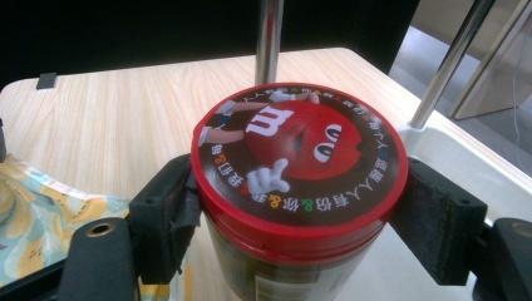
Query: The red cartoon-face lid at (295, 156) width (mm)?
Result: 35mm.
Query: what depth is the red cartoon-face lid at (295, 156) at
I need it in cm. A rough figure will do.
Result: 8cm.
